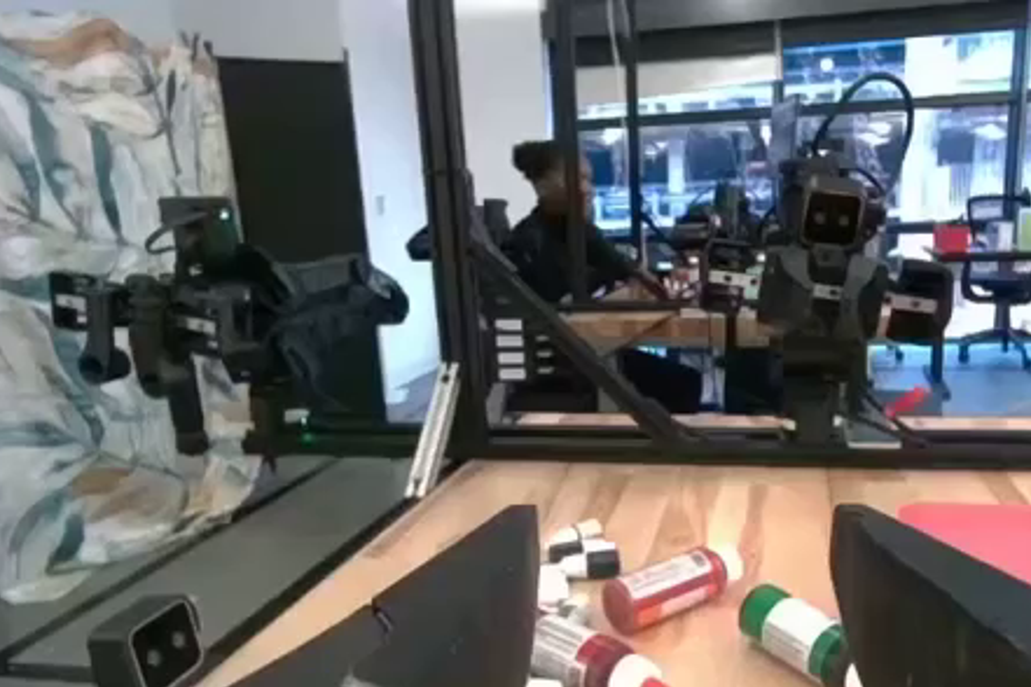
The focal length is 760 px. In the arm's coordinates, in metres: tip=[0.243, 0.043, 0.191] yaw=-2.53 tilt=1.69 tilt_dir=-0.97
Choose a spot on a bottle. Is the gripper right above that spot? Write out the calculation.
Bottle: pixel (683, 583)
Spot straight below the gripper: below the picture
Offset right in the picture ~ 0.011 m
Offset up in the picture ~ 0.344 m
Picture right, in the arm's axes = (cos(yaw), sin(yaw)) = (cos(-2.53), sin(-2.53)) = (-0.819, -0.574)
Picture up, in the arm's axes = (-sin(yaw), cos(yaw)) = (0.574, -0.819)
Move = offset right * picture right + offset up * picture up = 0.011 * (-0.819, -0.574) + 0.344 * (0.574, -0.819) = (0.188, -0.288) m
Goal = tip + move = (0.243, 0.043) + (0.188, -0.288) = (0.431, -0.245) m
Length of the move = sqrt(0.188**2 + (-0.288)**2) = 0.344 m
Lined up (within 0.02 m)? 0.344 >= 0.02, so no
